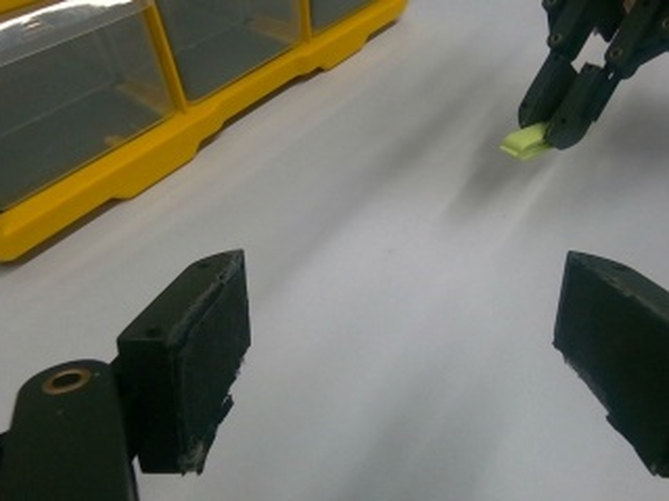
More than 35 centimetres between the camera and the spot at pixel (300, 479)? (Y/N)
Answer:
N
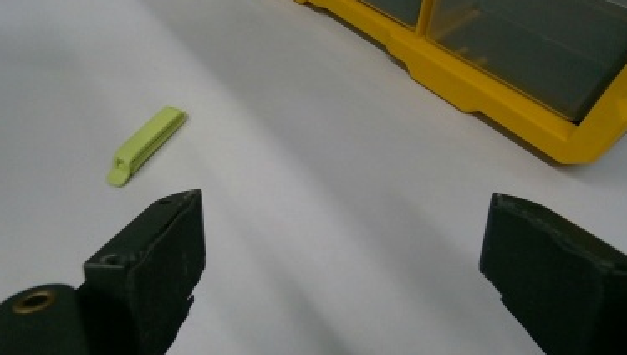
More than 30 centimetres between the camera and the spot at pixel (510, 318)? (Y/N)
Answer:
N
